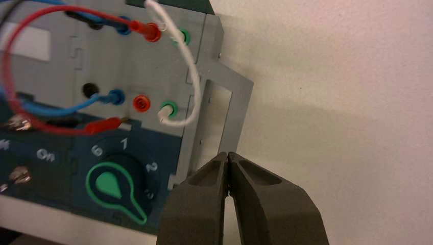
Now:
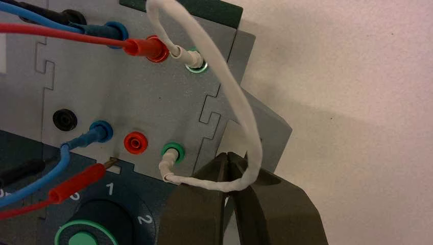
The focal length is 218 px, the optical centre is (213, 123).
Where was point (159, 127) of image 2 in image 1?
[157, 90]
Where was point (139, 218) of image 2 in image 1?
[147, 166]
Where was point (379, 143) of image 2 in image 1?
[343, 106]
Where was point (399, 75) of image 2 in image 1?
[349, 47]
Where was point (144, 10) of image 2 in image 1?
[143, 7]
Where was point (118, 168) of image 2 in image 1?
[130, 125]
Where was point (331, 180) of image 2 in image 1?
[308, 143]
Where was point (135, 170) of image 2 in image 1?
[142, 126]
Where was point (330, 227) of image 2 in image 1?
[313, 186]
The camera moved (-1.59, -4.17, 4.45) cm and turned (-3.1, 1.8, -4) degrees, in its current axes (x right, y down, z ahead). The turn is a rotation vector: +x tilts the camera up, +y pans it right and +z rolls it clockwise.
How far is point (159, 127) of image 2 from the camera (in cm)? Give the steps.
In image 1: (157, 90)
Lens distortion: small
Corrected for the turn = (157, 90) rotated by (3.1, -1.8, 4) degrees = (152, 73)
Parallax in y = 73 - 127 = -54 px
Pixels from centre = 73 - 123 = -50 px
Depth = (focal length * move down - pixels from centre * move ahead) / parallax = (218 * (-4.17) - (-50) * 4.45) / (-54) = (-909.06 - (-222.5)) / (-54) = -686.56 / (-54) = 12.7 cm
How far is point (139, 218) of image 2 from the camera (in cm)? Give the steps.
In image 1: (147, 166)
Lens distortion: small
Corrected for the turn = (147, 166) rotated by (3.1, -1.8, 4) degrees = (138, 149)
Parallax in y = 149 - 218 = -69 px
Pixels from centre = 149 - 123 = 26 px
Depth = (focal length * move down - pixels from centre * move ahead) / parallax = (218 * (-4.17) - 26 * 4.45) / (-69) = (-909.06 - 115.7) / (-69) = -1024.76 / (-69) = 14.9 cm
